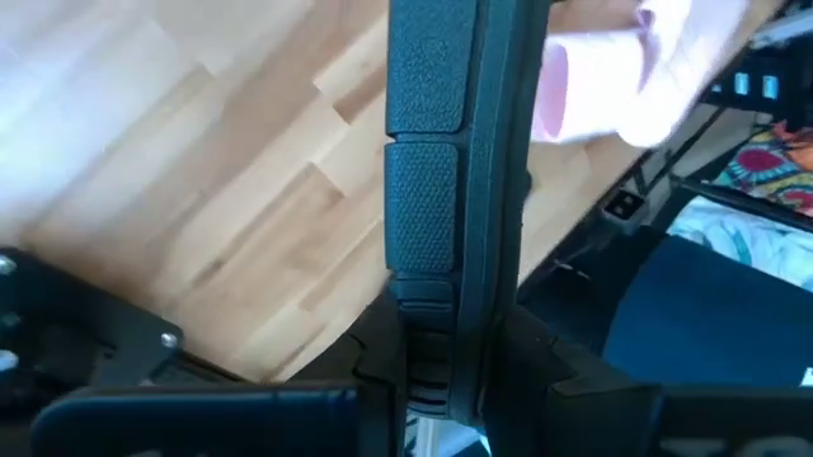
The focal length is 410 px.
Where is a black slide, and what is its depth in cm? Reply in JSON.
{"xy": [464, 62], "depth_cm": 7.1}
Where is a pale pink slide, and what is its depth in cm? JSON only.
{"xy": [623, 76], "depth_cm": 38.0}
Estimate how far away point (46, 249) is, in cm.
25.5
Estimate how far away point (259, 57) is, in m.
0.274
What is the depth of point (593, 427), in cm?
4.6
